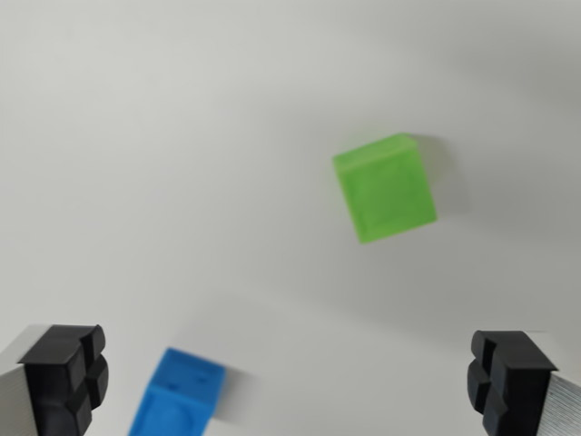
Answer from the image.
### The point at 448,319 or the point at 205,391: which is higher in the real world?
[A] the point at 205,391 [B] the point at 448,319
A

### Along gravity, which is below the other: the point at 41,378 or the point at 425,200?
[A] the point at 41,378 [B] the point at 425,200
B

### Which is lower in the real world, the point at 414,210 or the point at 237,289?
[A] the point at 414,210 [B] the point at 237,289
B

